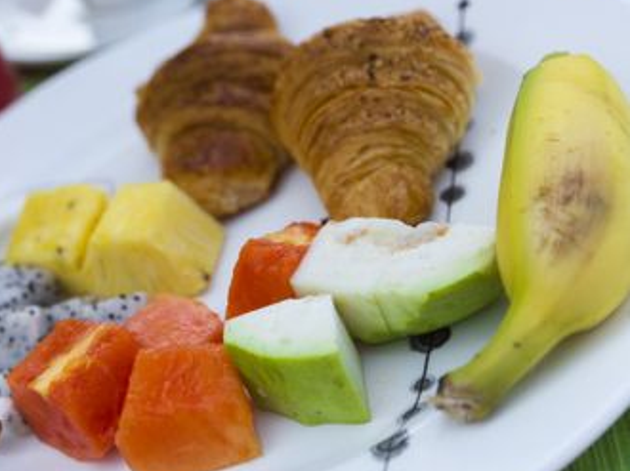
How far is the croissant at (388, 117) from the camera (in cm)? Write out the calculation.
Edges: (406, 12), (407, 224)
Actual size: about 7.5 cm
Size in the image = sqrt((407 - 406)^2 + (224 - 12)^2) = 212 px
Focal length: about 2580 px
Depth = focal length * actual size / size in the image = 2580 * 7.5 / 212 = 91.3 cm
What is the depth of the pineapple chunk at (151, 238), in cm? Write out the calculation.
Edges: (88, 238), (224, 238)
Actual size: about 4.9 cm
Size in the image = 224 - 88 = 136 px
Depth = focal length * actual size / size in the image = 2580 * 4.9 / 136 = 93.0 cm
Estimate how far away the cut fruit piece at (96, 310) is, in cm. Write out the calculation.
Edges: (45, 309), (146, 303)
Actual size: about 3.6 cm
Size in the image = sqrt((146 - 45)^2 + (309 - 303)^2) = 101 px
Depth = focal length * actual size / size in the image = 2580 * 3.6 / 101 = 92.0 cm
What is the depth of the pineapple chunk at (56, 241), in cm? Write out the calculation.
Edges: (98, 186), (59, 281)
Actual size: about 3.8 cm
Size in the image = sqrt((98 - 59)^2 + (281 - 186)^2) = 103 px
Depth = focal length * actual size / size in the image = 2580 * 3.8 / 103 = 95.2 cm
